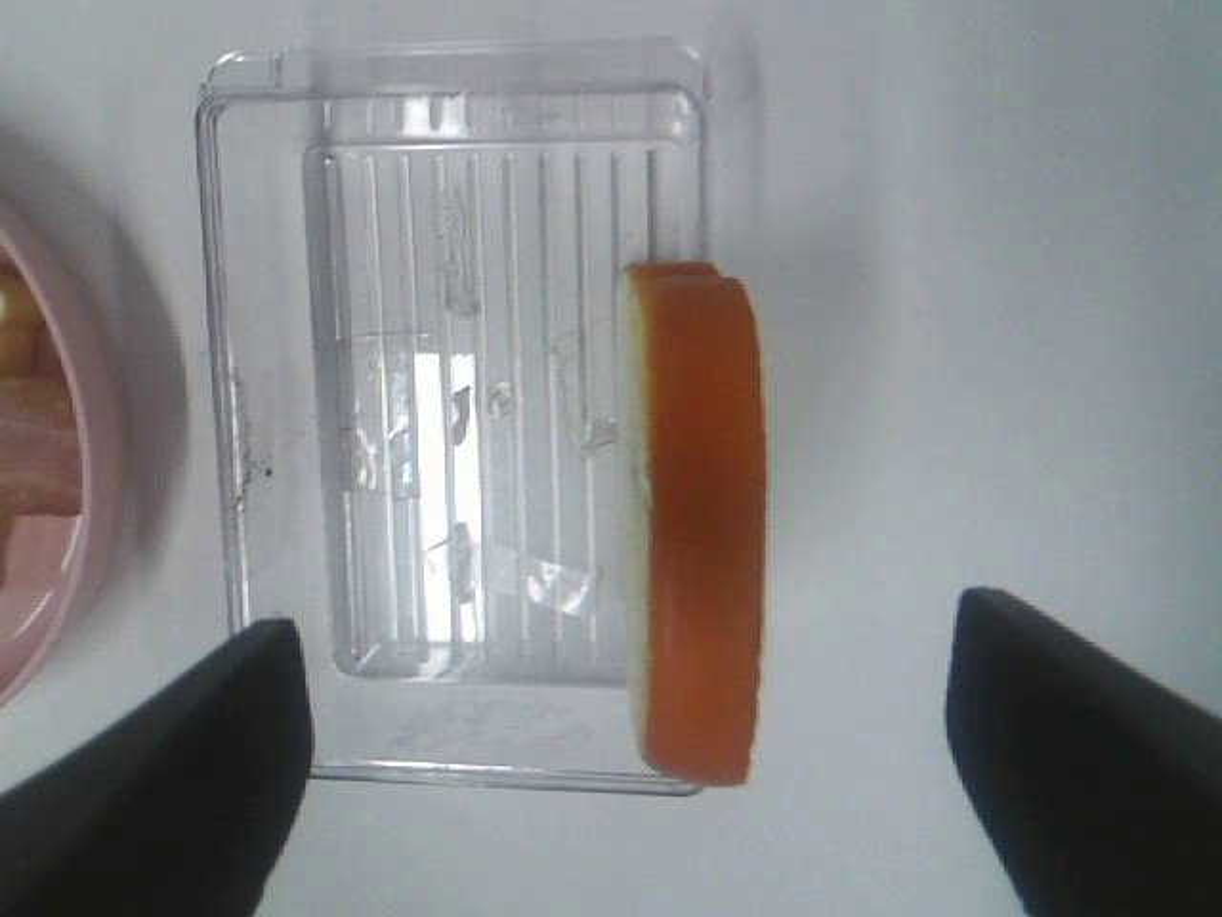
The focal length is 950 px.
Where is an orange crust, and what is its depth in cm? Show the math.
Pixel: (701, 348)
Edge pixels: (650, 524), (765, 522)
Size in pixels = √((765 − 650)² + (524 − 522)²) = 115 px
True size ≈ 1.9 cm
Distance = focal length × true size / size in pixels = 950 × 1.9 / 115 = 15.7 cm
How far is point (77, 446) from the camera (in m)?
0.29
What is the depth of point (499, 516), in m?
0.30
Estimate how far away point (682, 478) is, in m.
0.16
